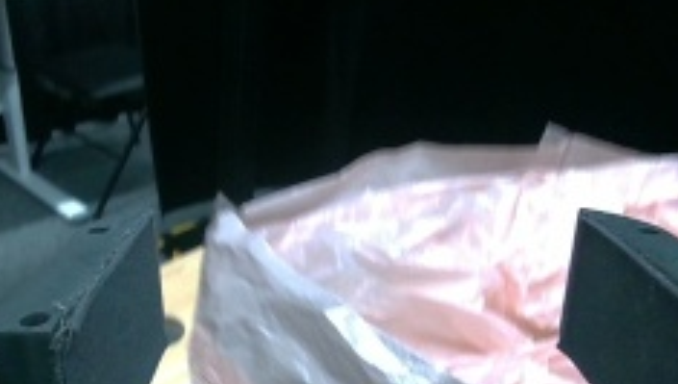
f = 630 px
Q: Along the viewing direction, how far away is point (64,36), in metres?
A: 2.283 metres
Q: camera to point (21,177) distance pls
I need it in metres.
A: 2.079 metres
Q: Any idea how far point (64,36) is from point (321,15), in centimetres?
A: 120.1 centimetres
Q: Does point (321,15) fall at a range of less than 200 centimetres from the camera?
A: yes
